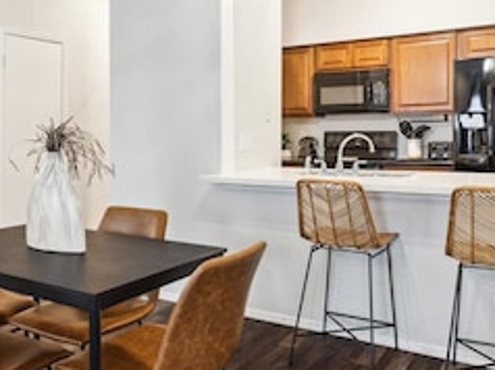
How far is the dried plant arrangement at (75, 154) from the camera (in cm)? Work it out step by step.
Edge pixels: (30, 139), (113, 172)
True size ≈ 36.0 cm
Apparent size = √((113 - 30)² + (172 - 139)²) = 89 px
Focal length ≈ 560 px
Depth = focal length × true size / apparent size = 560 × 36.0 / 89 = 226.5 cm
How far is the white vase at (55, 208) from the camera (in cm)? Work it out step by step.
Edge pixels: (56, 151), (55, 252)
True size ≈ 39.0 cm
Apparent size = √((56 - 55)² + (252 - 151)²) = 101 px
Depth = focal length × true size / apparent size = 560 × 39.0 / 101 = 216.2 cm
